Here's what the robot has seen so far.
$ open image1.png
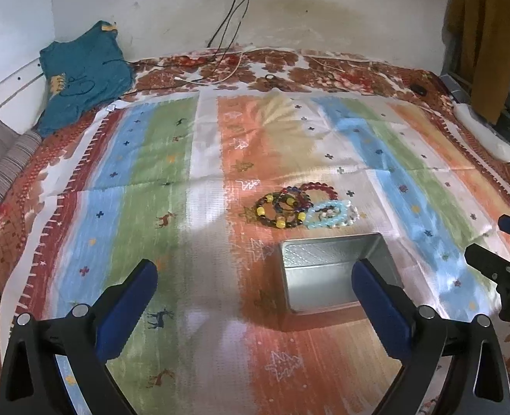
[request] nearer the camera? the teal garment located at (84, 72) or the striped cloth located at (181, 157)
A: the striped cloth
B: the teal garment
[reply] A
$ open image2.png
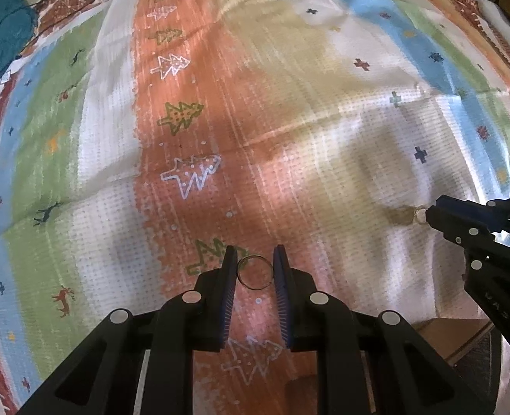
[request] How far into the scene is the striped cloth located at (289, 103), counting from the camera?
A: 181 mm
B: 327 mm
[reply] A
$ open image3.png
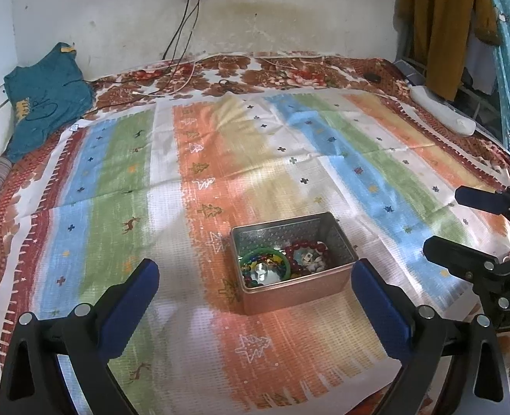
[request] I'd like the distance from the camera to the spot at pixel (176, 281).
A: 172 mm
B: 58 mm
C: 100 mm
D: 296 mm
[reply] D
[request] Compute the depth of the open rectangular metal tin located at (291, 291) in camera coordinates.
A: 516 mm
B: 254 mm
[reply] B
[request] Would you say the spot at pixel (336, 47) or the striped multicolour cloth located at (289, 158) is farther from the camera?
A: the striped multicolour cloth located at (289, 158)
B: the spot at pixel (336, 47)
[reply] B
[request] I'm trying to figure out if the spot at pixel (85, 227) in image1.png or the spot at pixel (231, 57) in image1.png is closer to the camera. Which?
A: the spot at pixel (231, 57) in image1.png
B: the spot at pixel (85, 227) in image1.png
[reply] B
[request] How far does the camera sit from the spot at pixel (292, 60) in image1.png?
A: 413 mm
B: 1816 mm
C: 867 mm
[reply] C
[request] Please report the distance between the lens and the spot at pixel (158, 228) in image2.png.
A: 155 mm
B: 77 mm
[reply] A
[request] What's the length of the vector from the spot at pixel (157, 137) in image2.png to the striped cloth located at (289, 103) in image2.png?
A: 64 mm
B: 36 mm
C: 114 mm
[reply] C
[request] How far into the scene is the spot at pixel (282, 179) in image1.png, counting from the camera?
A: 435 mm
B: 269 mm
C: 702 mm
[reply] A
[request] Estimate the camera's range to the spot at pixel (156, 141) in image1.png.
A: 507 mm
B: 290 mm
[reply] A
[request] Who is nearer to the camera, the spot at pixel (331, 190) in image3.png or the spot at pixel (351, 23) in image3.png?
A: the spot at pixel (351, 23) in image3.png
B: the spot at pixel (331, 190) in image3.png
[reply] B
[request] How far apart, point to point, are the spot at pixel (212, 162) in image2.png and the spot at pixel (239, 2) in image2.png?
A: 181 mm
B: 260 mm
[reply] B
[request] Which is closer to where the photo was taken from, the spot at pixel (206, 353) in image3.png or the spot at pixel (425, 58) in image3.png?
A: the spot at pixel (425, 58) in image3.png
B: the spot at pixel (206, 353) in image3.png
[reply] B
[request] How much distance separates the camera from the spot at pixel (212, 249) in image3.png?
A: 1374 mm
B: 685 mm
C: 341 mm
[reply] C
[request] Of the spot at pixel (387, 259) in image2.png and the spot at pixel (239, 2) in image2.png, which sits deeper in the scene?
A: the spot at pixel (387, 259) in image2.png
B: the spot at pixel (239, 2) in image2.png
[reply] B
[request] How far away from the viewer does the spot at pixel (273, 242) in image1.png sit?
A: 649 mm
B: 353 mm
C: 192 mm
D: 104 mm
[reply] B
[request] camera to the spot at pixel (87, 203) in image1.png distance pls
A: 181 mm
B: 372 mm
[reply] B
